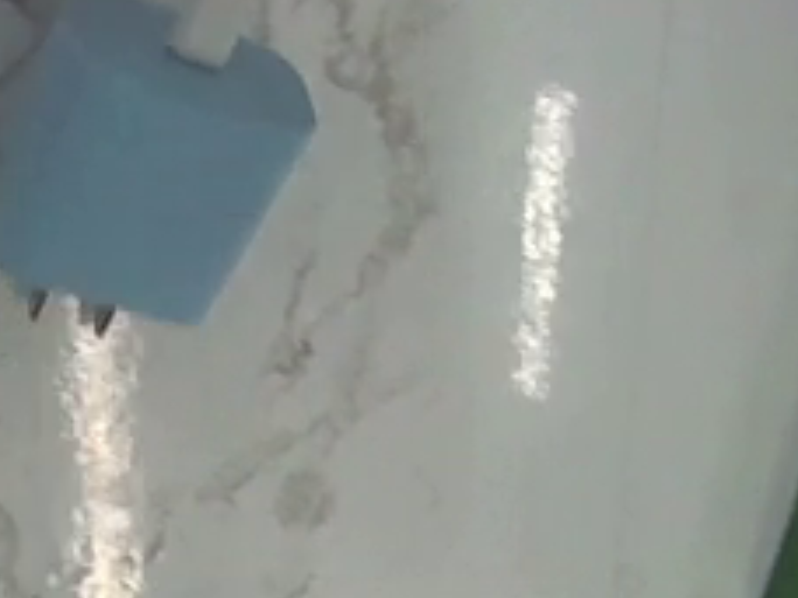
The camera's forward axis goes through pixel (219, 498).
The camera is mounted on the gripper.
Prompt: Relative to the camera, where is the pale blue plug? Axes are x right, y down, z forward; units are m.
Response: (-0.012, -0.050, 0.214)

